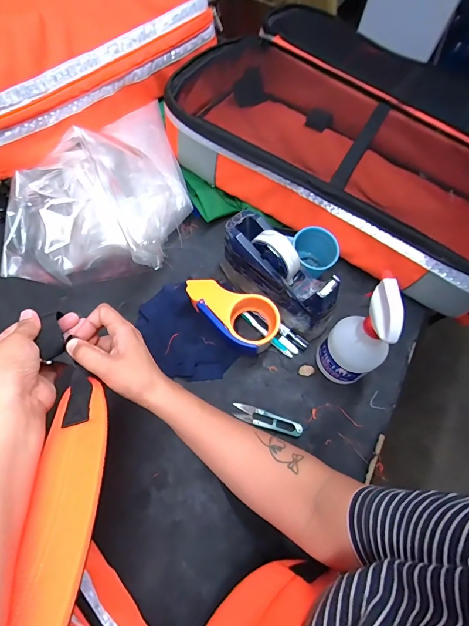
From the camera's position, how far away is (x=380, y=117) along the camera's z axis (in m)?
0.64

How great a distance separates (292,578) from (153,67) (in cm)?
83.7

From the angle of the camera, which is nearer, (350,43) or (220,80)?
(220,80)

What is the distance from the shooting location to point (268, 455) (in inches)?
13.59

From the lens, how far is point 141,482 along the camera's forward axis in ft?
1.44

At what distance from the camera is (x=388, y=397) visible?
51.9cm

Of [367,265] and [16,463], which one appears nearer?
[16,463]

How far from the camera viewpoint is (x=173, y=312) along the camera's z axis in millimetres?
548

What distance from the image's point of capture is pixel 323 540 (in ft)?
1.04

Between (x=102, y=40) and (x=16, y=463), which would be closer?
(x=16, y=463)

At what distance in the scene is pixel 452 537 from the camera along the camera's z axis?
0.22 metres

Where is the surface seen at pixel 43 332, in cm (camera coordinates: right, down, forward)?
(-19.3, 1.9, 33.6)

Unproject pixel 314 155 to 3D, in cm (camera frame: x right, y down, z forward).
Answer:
(14.3, -28.2, 59.5)

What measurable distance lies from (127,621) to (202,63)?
838 mm

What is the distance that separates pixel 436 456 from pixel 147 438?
1.26 meters

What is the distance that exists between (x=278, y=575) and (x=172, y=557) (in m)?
0.14

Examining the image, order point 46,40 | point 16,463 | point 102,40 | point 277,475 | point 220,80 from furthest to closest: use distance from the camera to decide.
point 220,80
point 102,40
point 46,40
point 277,475
point 16,463

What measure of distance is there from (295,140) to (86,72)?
0.38 meters

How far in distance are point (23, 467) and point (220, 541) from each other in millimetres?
287

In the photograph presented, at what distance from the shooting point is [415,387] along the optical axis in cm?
137.2

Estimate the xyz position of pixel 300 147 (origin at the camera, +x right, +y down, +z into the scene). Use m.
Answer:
(0.121, -0.303, 0.608)

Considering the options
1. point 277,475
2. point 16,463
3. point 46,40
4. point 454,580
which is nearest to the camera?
point 454,580

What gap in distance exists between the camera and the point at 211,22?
0.70m
